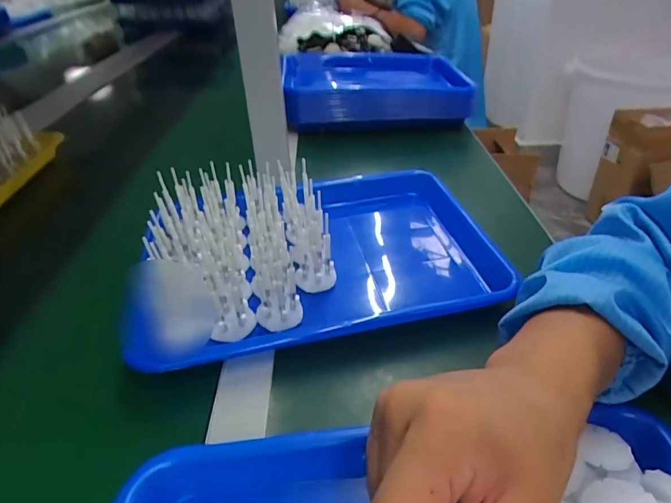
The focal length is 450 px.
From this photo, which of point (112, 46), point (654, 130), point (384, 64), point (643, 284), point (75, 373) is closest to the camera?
point (643, 284)

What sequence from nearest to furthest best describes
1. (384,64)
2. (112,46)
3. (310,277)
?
(310,277) < (384,64) < (112,46)

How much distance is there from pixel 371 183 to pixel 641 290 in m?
0.333

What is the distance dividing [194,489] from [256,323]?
0.144 metres

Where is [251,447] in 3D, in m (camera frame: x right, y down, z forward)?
(-0.049, 0.118, 0.279)

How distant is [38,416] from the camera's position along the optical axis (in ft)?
2.238

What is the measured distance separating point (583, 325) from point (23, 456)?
2.475 ft

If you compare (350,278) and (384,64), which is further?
(384,64)

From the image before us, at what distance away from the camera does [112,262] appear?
27.83 inches

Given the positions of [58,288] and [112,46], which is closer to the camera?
[58,288]

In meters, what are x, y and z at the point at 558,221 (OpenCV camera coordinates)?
(0.899, -0.119, 1.713)

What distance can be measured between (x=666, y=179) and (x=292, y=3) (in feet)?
4.545

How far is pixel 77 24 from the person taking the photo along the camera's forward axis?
180.9cm

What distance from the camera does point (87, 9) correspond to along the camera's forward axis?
1.770m

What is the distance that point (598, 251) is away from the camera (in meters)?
0.301

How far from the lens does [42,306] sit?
2.179 feet

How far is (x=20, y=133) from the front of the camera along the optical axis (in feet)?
2.145

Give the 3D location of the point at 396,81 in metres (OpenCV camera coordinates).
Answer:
(0.122, -0.330, 0.861)

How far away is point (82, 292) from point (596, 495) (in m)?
0.687

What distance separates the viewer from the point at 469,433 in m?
0.163

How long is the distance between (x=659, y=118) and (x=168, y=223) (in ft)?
6.083

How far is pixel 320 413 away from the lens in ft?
1.076

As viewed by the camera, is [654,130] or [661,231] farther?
[654,130]
